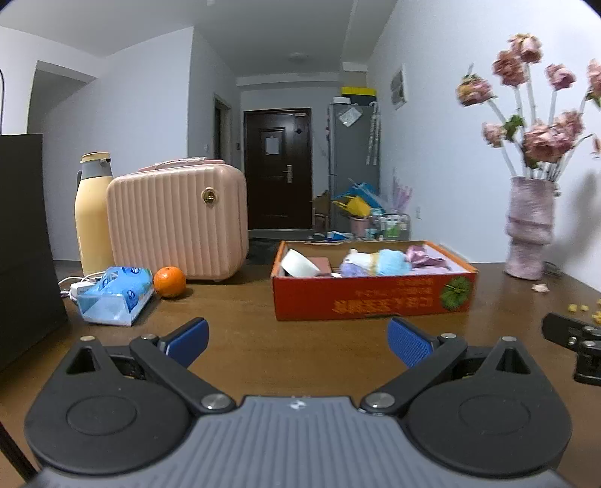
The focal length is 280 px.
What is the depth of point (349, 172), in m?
2.983
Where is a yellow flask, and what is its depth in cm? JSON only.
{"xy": [92, 214], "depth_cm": 52.5}
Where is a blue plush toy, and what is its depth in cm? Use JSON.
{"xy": [391, 262], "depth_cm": 47.7}
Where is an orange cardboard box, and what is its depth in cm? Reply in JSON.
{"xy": [372, 298], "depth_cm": 39.6}
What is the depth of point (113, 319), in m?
0.365
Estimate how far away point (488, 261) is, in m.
1.008
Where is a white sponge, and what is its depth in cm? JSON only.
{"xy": [299, 264], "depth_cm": 45.2}
